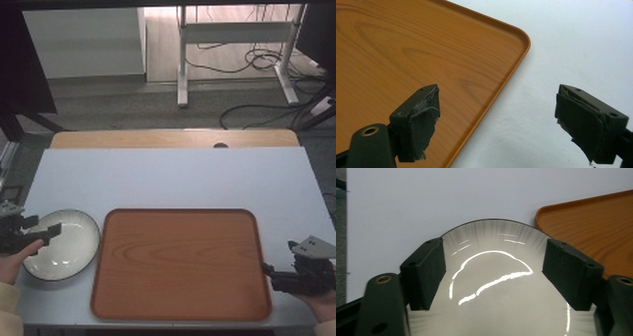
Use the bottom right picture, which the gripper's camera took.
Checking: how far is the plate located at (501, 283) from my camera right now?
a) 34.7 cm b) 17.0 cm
b) 17.0 cm
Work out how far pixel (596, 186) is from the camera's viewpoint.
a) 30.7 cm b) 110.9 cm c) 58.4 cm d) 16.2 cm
a) 30.7 cm
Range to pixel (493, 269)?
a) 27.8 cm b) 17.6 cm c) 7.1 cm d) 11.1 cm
b) 17.6 cm
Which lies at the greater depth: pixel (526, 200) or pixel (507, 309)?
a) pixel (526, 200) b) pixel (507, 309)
a) pixel (526, 200)
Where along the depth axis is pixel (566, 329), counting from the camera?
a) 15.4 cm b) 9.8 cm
a) 15.4 cm
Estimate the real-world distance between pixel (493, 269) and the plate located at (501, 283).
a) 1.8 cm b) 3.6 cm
a) 1.8 cm
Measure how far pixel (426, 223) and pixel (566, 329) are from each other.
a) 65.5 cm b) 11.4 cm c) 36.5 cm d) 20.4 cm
d) 20.4 cm
